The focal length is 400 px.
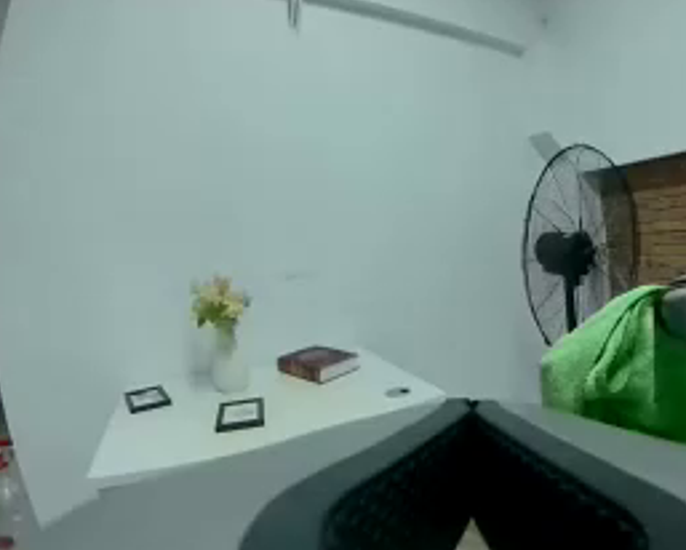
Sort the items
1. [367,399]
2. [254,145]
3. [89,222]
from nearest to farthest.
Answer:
1. [367,399]
2. [89,222]
3. [254,145]

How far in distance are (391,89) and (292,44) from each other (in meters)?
0.44

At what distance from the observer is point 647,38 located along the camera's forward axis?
4.189ft

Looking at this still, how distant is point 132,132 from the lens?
1266 millimetres

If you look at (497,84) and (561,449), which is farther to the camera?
(497,84)

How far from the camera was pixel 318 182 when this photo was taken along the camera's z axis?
1.49 meters

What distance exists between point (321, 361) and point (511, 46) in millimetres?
1800

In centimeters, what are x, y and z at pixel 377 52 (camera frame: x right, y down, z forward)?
(10.9, -93.4, 154.6)

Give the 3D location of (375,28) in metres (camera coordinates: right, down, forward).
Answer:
(0.091, -1.046, 1.534)

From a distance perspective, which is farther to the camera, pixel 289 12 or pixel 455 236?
pixel 455 236

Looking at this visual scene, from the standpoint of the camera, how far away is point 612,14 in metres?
1.41

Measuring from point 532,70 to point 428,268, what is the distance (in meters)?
1.28

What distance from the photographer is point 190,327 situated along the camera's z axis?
1366 mm

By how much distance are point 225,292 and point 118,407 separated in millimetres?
435

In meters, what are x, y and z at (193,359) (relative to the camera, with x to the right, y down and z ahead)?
(-0.495, 0.279, 1.370)

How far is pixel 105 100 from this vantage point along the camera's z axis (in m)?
1.23

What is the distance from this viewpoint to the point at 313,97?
1.47 meters

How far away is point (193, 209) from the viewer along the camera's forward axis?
1351 mm

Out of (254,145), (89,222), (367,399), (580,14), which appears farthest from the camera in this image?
(580,14)

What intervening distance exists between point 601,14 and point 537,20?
0.43 metres

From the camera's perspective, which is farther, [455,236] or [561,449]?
[455,236]

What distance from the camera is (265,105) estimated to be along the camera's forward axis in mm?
1408

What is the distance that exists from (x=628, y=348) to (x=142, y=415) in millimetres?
1148
